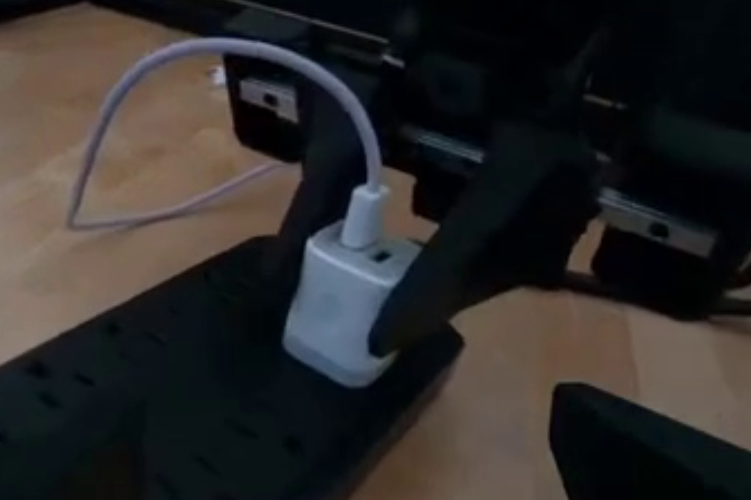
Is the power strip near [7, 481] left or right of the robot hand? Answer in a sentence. To reach the power strip near [7, 481], the hand has to go left.
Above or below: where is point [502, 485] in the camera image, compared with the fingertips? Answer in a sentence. In the camera image, point [502, 485] is below the fingertips.
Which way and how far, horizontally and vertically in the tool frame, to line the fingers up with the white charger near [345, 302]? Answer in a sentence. The alignment correction needed for the white charger near [345, 302] in the gripper's own frame is 0.3 inches right and 0.9 inches down.
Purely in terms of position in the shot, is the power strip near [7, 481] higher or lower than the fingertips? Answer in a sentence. The power strip near [7, 481] is lower in the shot.
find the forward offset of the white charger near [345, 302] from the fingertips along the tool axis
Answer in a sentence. The forward distance from the fingertips along the gripper's pointing direction to the white charger near [345, 302] is 4.1 inches.
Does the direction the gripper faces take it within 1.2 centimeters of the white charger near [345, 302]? No
